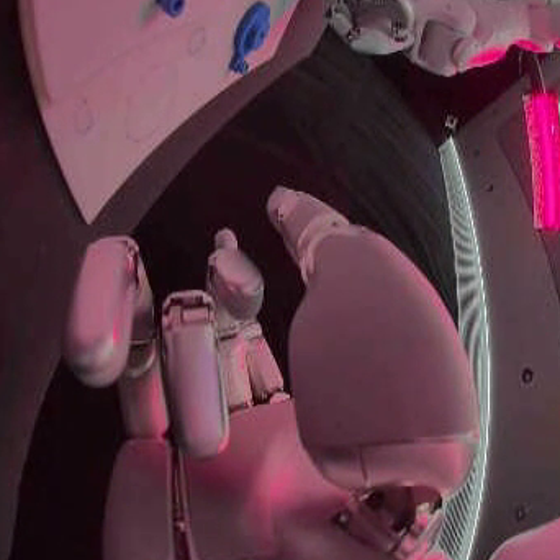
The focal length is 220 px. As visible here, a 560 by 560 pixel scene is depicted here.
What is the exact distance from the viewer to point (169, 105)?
18.7cm

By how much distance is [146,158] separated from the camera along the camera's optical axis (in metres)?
0.220

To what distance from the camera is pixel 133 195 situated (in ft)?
0.780

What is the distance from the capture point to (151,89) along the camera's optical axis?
14.6 cm

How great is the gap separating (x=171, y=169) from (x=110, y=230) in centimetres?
12.0

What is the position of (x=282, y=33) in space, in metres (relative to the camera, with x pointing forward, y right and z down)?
(0.307, 0.000, -0.361)

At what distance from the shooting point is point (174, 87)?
0.174 meters

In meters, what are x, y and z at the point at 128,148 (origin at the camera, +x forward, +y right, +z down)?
(0.167, -0.144, -0.098)

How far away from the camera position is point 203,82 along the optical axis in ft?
0.708

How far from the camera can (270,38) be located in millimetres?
284

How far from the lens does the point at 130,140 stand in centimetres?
16.2

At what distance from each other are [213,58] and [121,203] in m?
0.173

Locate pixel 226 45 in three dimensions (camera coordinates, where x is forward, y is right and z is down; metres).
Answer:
(0.197, -0.065, -0.218)

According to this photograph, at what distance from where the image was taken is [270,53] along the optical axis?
0.333m
